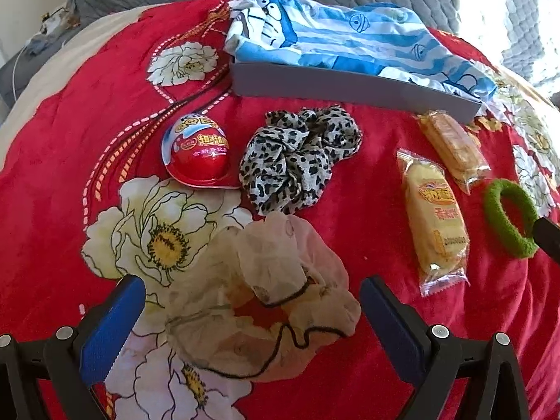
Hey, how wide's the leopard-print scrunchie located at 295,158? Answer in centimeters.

~6.0 cm

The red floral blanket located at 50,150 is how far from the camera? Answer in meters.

~0.217 m

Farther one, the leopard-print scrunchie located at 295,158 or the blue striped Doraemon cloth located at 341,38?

The blue striped Doraemon cloth

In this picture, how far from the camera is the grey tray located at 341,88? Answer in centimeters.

~21.8 cm

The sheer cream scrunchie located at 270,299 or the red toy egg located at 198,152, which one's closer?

The sheer cream scrunchie

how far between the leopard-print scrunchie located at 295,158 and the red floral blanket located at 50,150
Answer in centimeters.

~26.3 cm

